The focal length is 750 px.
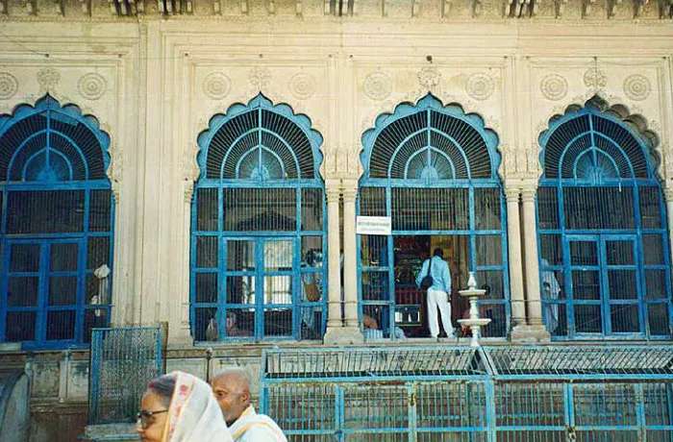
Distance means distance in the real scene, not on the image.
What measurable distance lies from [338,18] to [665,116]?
16.2ft

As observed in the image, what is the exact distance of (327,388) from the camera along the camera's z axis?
740cm

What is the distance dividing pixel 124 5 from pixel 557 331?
7652 mm

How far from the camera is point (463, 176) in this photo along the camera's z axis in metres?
10.8

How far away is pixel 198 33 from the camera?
10.7 m

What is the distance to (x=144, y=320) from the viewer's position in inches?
391

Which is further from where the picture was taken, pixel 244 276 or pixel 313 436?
pixel 244 276

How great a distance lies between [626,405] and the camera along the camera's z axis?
7805 millimetres

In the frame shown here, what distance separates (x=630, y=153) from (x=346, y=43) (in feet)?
14.6

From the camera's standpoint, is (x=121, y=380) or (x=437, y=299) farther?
(x=437, y=299)

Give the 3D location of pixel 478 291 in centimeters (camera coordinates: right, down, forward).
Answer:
(157, 78, 829)

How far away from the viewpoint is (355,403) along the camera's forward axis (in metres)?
8.02

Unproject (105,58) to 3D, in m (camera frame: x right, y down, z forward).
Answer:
(-3.28, -2.31, 10.62)

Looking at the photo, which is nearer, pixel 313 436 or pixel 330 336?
pixel 313 436

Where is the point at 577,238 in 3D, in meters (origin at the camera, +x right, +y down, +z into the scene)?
(3.43, 0.25, 10.66)

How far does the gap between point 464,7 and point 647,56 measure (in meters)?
2.78

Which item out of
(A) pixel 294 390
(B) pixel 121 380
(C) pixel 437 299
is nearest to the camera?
(A) pixel 294 390

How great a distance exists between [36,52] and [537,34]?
7.18 m

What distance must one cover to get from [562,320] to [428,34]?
14.9 feet

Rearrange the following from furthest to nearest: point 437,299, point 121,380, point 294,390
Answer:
point 437,299, point 121,380, point 294,390

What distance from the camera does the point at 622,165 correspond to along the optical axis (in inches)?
428

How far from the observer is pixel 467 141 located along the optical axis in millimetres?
10844

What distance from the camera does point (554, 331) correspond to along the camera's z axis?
1067cm
